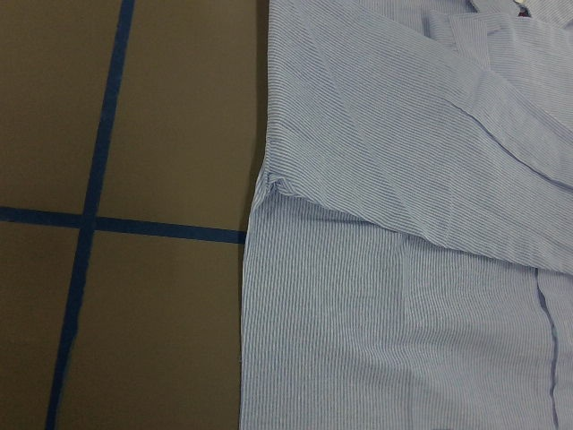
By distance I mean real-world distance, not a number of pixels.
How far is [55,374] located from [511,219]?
1.250 ft

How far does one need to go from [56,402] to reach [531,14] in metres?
0.557

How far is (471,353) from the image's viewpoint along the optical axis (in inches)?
13.14

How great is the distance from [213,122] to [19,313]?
190 mm

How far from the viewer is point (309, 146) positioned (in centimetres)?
33.5

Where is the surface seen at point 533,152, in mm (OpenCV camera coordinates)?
(239, -63, 403)

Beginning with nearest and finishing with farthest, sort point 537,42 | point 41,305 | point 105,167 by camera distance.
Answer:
point 41,305, point 105,167, point 537,42

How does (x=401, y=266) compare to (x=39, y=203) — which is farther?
(x=401, y=266)

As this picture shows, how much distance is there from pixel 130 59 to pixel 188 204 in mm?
125

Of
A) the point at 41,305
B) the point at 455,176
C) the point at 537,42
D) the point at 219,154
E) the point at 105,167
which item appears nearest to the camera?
the point at 41,305

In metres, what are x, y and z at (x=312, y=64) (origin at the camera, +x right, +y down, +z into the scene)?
(0.022, -0.132, 0.360)

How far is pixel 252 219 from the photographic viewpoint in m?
0.310

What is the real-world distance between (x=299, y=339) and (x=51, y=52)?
0.933ft

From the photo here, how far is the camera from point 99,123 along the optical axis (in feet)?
1.011

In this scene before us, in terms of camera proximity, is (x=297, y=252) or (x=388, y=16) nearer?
(x=297, y=252)

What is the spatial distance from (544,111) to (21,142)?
1.533ft

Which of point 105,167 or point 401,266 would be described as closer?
point 105,167

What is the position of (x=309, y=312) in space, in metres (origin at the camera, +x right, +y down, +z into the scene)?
(0.017, 0.070, 0.308)

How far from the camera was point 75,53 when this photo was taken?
0.316 metres

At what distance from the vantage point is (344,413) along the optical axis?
0.297 metres

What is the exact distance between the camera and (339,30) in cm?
37.8

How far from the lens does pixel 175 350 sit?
11.28 inches

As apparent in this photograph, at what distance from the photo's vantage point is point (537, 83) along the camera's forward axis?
1.395ft
